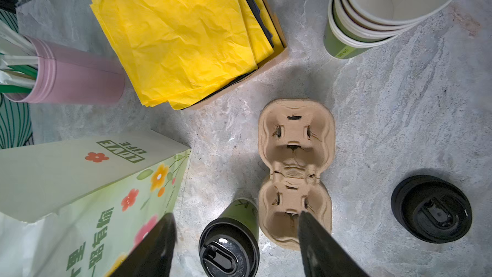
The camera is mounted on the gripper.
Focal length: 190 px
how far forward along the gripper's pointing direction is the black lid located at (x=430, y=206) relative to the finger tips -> 118 millimeters.
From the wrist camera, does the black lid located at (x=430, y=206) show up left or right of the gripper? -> Right.
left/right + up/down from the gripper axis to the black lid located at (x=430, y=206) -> 280 millimeters right and 138 millimeters down.
